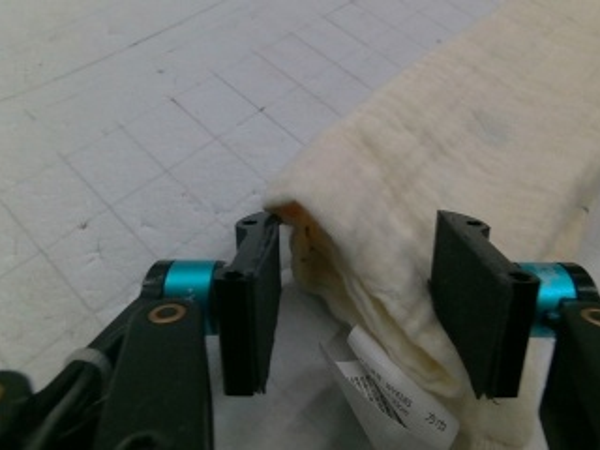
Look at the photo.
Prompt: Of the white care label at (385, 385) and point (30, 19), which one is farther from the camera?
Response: point (30, 19)

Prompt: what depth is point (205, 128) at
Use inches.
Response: 5

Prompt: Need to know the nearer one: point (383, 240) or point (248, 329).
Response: point (248, 329)

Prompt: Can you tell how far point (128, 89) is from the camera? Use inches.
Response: 6

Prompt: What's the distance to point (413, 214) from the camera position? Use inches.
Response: 4

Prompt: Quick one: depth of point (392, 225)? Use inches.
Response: 4

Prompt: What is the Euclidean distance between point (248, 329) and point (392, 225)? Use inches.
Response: 2

